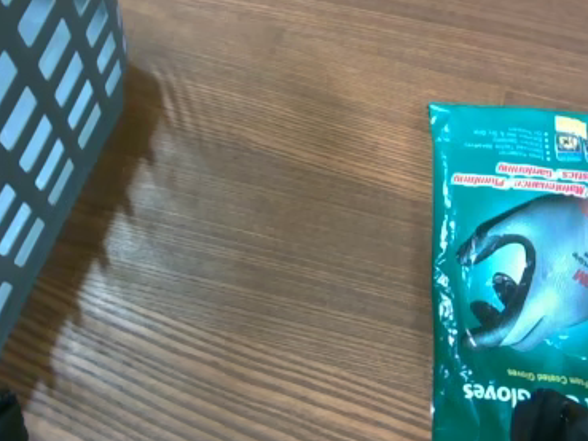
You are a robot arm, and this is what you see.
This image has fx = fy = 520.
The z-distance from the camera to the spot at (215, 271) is 31.7 cm.
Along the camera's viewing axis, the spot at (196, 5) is 38.9 cm out.
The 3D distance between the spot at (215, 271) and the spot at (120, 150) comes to 10.7 cm.
